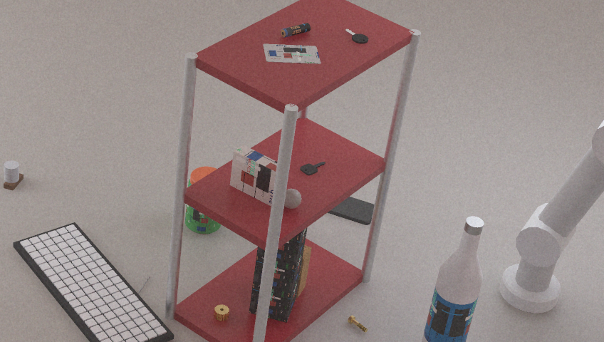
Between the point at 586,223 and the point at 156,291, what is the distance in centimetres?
94.0

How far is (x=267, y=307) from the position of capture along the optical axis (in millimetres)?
2013

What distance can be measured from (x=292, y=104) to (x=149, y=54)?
1.184m

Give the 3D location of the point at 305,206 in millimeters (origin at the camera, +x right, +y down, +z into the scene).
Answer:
(5, 60, 2041)

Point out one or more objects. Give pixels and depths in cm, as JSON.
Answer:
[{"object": "key", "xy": [357, 37], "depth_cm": 198.3}, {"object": "battery", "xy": [295, 30], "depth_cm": 196.0}]

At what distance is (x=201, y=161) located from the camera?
8.500 feet

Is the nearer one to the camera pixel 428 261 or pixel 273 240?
pixel 273 240

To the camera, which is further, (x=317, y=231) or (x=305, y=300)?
(x=317, y=231)

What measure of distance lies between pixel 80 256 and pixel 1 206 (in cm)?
23.0

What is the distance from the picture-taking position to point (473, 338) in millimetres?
2248

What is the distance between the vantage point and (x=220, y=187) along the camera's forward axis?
2.054 meters

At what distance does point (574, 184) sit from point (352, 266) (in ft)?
1.489

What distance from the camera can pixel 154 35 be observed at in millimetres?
2991

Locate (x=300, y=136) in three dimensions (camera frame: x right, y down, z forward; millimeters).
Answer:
(-2, -63, 2210)

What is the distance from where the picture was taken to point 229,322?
2176mm

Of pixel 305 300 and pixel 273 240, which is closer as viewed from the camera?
pixel 273 240

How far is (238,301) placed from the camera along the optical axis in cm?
222.3

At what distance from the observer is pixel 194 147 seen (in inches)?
103.56
